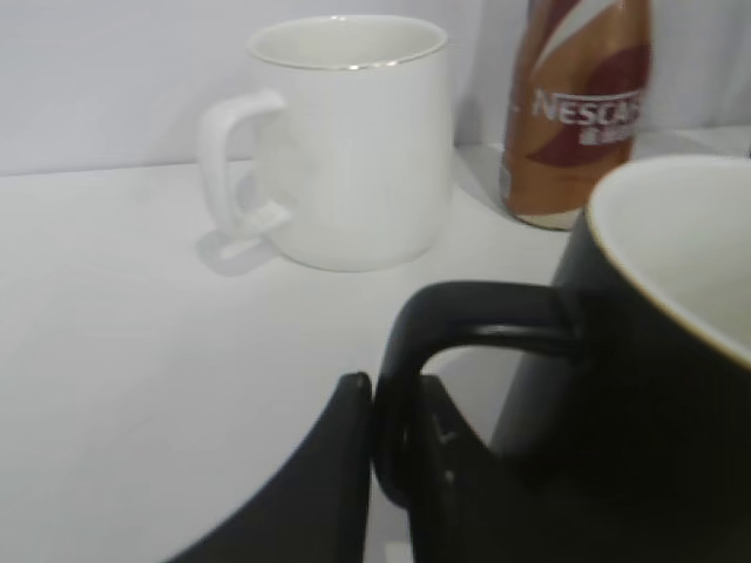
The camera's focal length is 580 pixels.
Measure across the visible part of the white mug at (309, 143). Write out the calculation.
Actual size ≈ 10.5 cm
Opposite edges: (198, 143), (451, 143)
Apparent size = 451 − 198 = 253 px
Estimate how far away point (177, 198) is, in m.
0.301
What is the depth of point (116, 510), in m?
0.155
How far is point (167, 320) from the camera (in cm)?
21.9
